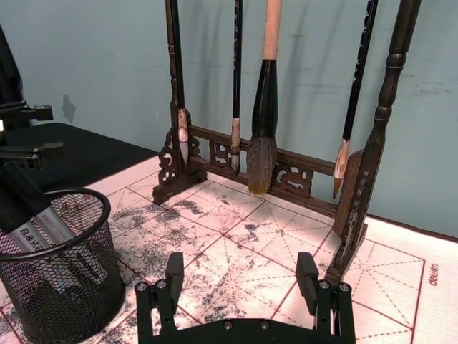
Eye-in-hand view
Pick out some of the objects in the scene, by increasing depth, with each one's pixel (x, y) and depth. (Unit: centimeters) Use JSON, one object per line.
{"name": "black mesh pen holder", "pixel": [68, 292], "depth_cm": 20.6}
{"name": "calligraphy brush", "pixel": [340, 169], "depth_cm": 25.8}
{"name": "calligraphy brush", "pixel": [262, 153], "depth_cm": 28.9}
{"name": "dark wooden brush stand", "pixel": [293, 173], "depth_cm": 30.7}
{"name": "white calligraphy practice mat", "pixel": [240, 249], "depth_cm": 32.0}
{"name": "calligraphy brush", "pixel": [235, 132], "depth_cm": 32.1}
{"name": "calligraphy brush", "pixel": [182, 121], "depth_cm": 36.4}

